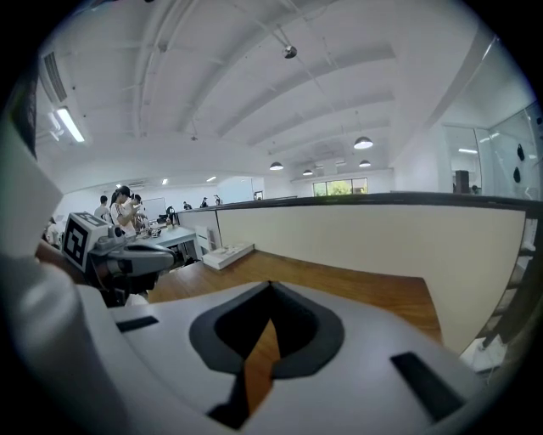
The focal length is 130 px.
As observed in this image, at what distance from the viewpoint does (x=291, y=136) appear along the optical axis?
4.234 metres

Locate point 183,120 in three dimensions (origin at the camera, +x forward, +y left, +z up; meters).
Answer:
(2.483, 2.384, 2.623)

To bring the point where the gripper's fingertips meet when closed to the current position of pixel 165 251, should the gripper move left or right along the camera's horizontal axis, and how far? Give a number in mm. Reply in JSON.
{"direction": "left", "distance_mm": 170}

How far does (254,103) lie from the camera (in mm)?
2645

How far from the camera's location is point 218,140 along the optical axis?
3.736 m

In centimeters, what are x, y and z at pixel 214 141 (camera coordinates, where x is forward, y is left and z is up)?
(366.1, 196.3, 257.3)

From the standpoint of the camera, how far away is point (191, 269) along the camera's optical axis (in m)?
0.573

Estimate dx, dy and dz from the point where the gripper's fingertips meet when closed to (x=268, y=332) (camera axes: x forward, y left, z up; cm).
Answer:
(13.8, 0.4, -21.8)

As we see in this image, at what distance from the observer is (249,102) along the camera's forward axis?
8.517ft

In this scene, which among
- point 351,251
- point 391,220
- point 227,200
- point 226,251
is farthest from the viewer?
point 227,200

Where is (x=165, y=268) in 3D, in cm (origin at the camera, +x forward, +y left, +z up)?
(15.4, 16.6, -7.7)

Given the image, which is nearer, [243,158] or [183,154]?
[183,154]

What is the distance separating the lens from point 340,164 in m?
5.007

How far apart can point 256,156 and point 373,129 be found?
14.706 feet

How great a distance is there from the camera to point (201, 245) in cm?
127.4

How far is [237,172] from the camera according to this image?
14.574ft

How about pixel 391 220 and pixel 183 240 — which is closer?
pixel 391 220

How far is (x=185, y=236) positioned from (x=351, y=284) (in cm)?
155.1

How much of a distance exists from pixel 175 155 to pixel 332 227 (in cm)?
438.8

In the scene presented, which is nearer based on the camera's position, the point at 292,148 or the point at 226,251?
the point at 226,251

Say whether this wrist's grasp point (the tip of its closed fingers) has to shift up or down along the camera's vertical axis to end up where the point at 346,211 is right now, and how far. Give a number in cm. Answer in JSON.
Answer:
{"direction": "up", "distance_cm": 8.0}

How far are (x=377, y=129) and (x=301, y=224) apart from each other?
17.416 feet

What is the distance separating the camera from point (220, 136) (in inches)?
145.88

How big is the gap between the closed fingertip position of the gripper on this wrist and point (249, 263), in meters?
0.537

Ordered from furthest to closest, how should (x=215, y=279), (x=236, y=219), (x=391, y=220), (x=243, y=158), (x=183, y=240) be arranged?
(x=243, y=158) > (x=183, y=240) > (x=236, y=219) > (x=215, y=279) > (x=391, y=220)

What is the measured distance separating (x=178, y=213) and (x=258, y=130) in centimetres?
362.5

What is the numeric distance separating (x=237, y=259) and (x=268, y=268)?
20.5 cm
